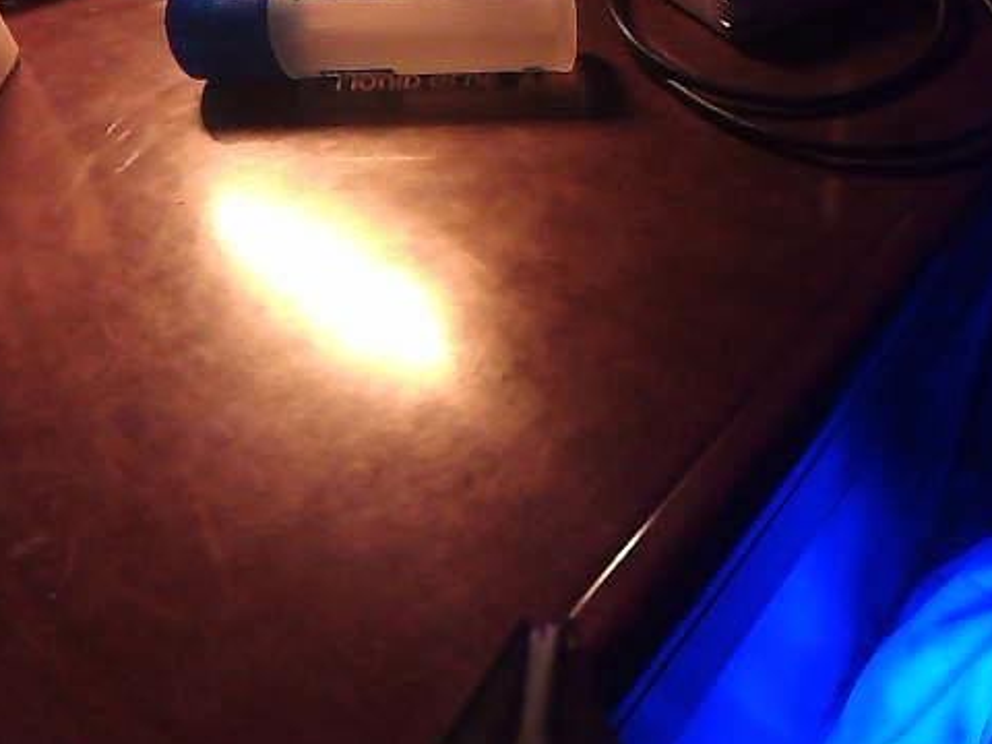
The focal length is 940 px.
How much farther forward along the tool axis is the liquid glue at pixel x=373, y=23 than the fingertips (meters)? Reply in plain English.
Still 0.277 m.
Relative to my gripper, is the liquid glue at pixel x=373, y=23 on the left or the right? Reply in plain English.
From what I can see, left.
